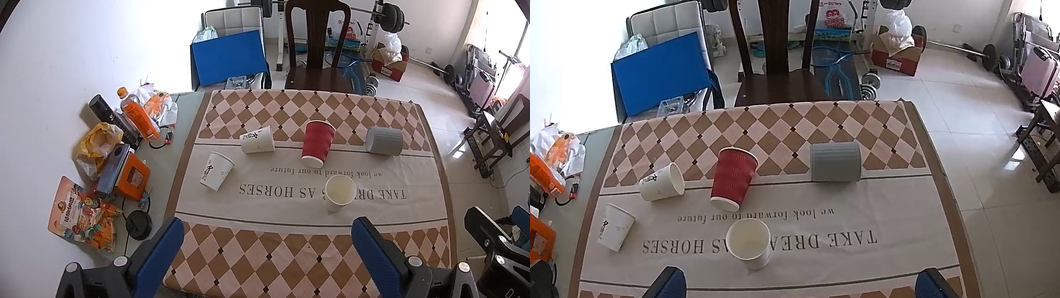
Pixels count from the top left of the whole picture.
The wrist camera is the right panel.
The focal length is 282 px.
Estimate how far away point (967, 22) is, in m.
2.085
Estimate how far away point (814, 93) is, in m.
1.291
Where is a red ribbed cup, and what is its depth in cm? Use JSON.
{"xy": [733, 178], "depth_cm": 54.7}
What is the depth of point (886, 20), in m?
1.845
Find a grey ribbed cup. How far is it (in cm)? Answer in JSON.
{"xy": [835, 162], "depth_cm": 55.9}
